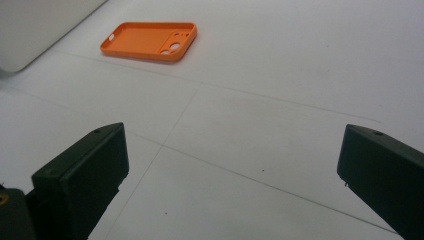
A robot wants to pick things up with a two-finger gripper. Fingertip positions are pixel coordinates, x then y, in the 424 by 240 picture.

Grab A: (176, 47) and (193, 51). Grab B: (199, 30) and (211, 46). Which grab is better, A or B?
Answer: A

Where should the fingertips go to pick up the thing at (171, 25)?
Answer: [[138, 66], [155, 49]]

